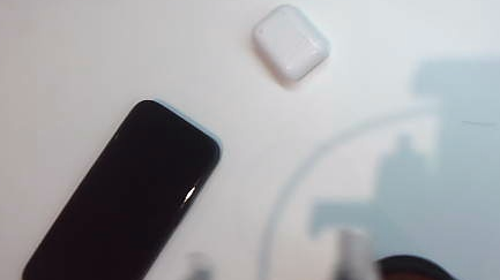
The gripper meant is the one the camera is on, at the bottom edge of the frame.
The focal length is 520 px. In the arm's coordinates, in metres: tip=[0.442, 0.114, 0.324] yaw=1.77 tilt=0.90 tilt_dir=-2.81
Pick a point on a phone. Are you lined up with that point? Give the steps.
Phone: pixel (95, 256)
Going straight down, the gripper lands at: (377, 266)
Error right in the image: about -0.202 m
Error up in the image: about 0.002 m
Image right, in the arm's axes = (cos(yaw), sin(yaw)) = (cos(1.77), sin(1.77)) = (-0.198, 0.980)
Image up, in the arm's axes = (-sin(yaw), cos(yaw)) = (-0.980, -0.198)
Move = error right * image right + error up * image up = -0.202 * (-0.198, 0.980) + 0.002 * (-0.980, -0.198) = (0.038, -0.198) m
Goal = tip + move = (0.442, 0.114) + (0.038, -0.198) = (0.480, -0.084) m
Distance to move = sqrt(0.038^2 + (-0.198)^2) = 0.202 m
Lined up (within 0.02 m)? 0.202 >= 0.02, so no
